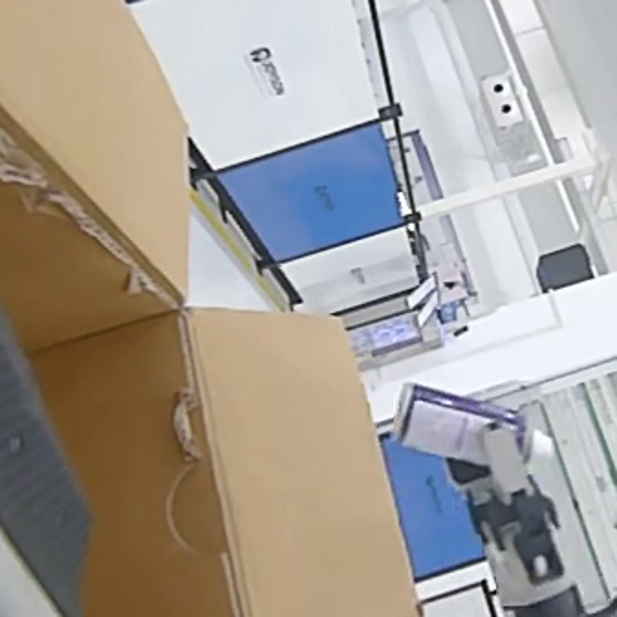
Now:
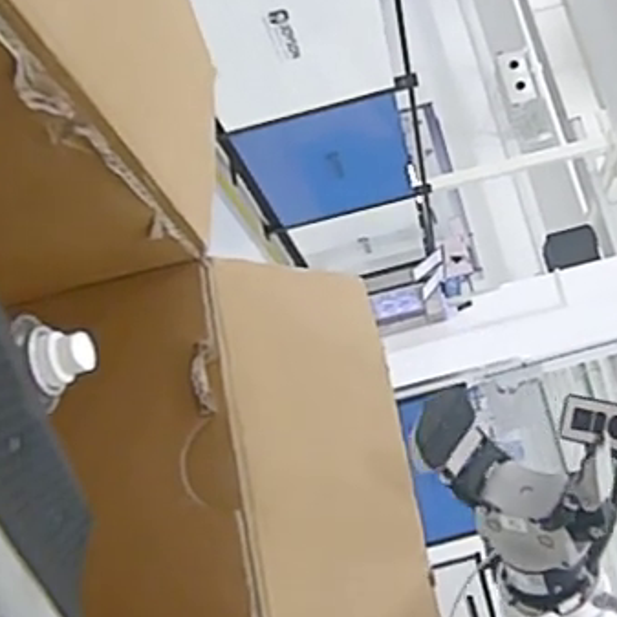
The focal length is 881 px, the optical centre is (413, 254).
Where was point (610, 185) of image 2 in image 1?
[600, 204]
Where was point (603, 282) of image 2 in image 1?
[597, 301]
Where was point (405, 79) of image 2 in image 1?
[389, 109]
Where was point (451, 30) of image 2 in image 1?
[434, 57]
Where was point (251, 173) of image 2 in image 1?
[241, 209]
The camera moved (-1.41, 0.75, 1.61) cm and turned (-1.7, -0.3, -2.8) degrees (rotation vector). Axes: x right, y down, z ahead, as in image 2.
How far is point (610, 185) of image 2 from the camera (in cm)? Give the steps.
Match in image 1: (600, 204)
Lens distortion: small
With the camera's turn undone = (600, 204) rotated by (1.7, 0.3, 2.8) degrees = (608, 187)
Shift in x = 608 - 610 = -2 px, too small to triangulate
Estimated depth: about 743.8 cm
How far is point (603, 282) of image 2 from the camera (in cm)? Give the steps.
Match in image 1: (597, 301)
Lens distortion: small
With the camera's turn undone = (597, 301) rotated by (1.7, 0.3, 2.8) degrees = (600, 284)
Shift in x = 600 - 603 = -3 px, too small to triangulate
Estimated depth: about 569.6 cm
